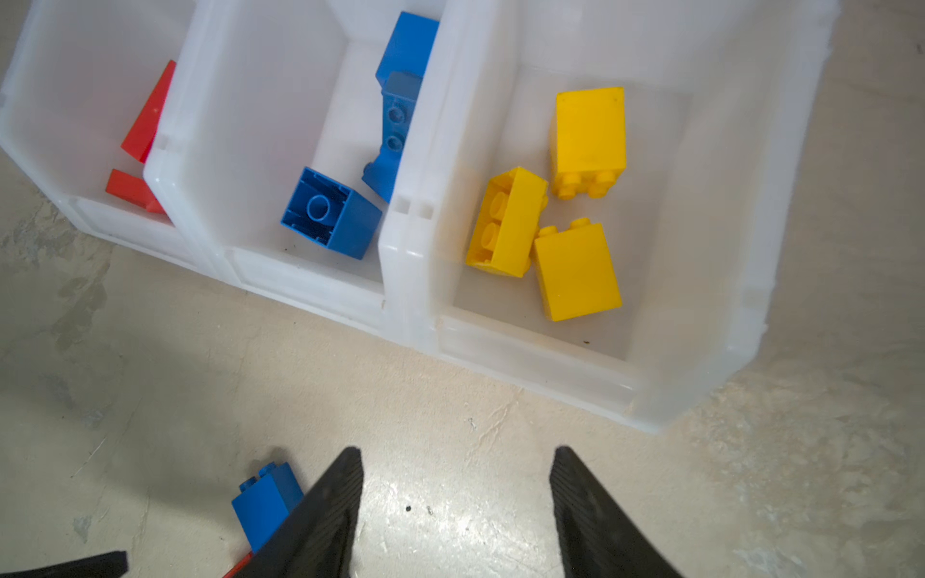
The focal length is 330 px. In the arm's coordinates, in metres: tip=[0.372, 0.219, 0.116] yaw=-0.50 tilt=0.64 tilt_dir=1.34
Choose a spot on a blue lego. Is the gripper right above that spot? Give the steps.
Blue lego: at (271, 496)
Going straight down, the gripper lands at: (487, 401)
Error right in the picture ≈ -0.130 m
Error up in the picture ≈ -0.054 m
Picture right, in the arm's axes = (cos(yaw), sin(yaw)) = (cos(-0.50), sin(-0.50)) = (0.878, -0.479)
Picture up, in the arm's axes = (-sin(yaw), cos(yaw)) = (0.479, 0.878)
Move = error right × picture right + error up × picture up = -0.130 × (0.878, -0.479) + (-0.054) × (0.479, 0.878) = (-0.140, 0.015) m
Goal = tip + move = (0.372, 0.219) + (-0.140, 0.015) = (0.232, 0.234) m
Distance to move = √((-0.140)² + 0.015²) = 0.141 m
Lined up (within 0.02 m)? 0.141 ≥ 0.02, so no
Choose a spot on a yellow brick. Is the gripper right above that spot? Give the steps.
Yellow brick: at (515, 199)
Going straight down, the gripper lands at: (487, 401)
Error right in the picture ≈ 0.020 m
Error up in the picture ≈ 0.099 m
Picture right, in the arm's axes = (cos(yaw), sin(yaw)) = (cos(-0.50), sin(-0.50)) = (0.878, -0.479)
Picture up, in the arm's axes = (-sin(yaw), cos(yaw)) = (0.479, 0.878)
Move = error right × picture right + error up × picture up = 0.020 × (0.878, -0.479) + 0.099 × (0.479, 0.878) = (0.065, 0.077) m
Goal = tip + move = (0.372, 0.219) + (0.065, 0.077) = (0.437, 0.296) m
Distance to move = √(0.065² + 0.077²) = 0.101 m
Lined up (within 0.02 m)? 0.101 ≥ 0.02, so no
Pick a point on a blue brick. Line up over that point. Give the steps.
Blue brick: at (409, 46)
Going straight down, the gripper lands at: (487, 401)
Error right in the picture ≈ -0.037 m
Error up in the picture ≈ 0.188 m
Picture right, in the arm's axes = (cos(yaw), sin(yaw)) = (cos(-0.50), sin(-0.50)) = (0.878, -0.479)
Picture up, in the arm's axes = (-sin(yaw), cos(yaw)) = (0.479, 0.878)
Move = error right × picture right + error up × picture up = -0.037 × (0.878, -0.479) + 0.188 × (0.479, 0.878) = (0.058, 0.183) m
Goal = tip + move = (0.372, 0.219) + (0.058, 0.183) = (0.430, 0.402) m
Distance to move = √(0.058² + 0.183²) = 0.192 m
Already lined up (within 0.02 m)? 0.192 ≥ 0.02, so no
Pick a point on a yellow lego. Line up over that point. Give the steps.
Yellow lego: at (589, 121)
Going straight down, the gripper lands at: (487, 401)
Error right in the picture ≈ 0.057 m
Error up in the picture ≈ 0.134 m
Picture right, in the arm's axes = (cos(yaw), sin(yaw)) = (cos(-0.50), sin(-0.50)) = (0.878, -0.479)
Picture up, in the arm's axes = (-sin(yaw), cos(yaw)) = (0.479, 0.878)
Move = error right × picture right + error up × picture up = 0.057 × (0.878, -0.479) + 0.134 × (0.479, 0.878) = (0.114, 0.090) m
Goal = tip + move = (0.372, 0.219) + (0.114, 0.090) = (0.486, 0.309) m
Distance to move = √(0.114² + 0.090²) = 0.145 m
Already lined up (within 0.02 m)? 0.145 ≥ 0.02, so no
